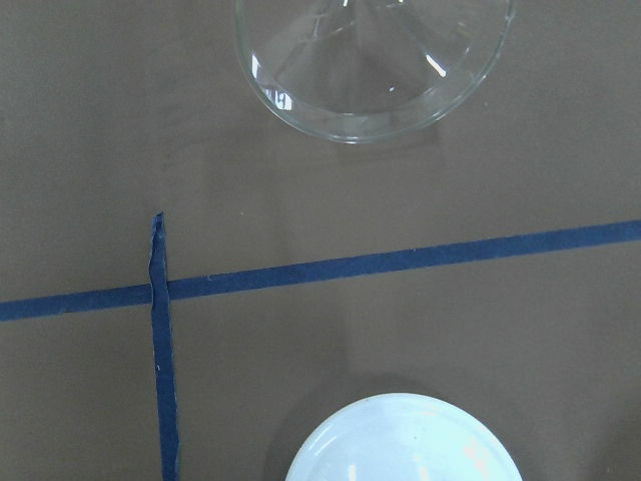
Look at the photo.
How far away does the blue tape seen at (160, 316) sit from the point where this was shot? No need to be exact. about 213 millimetres
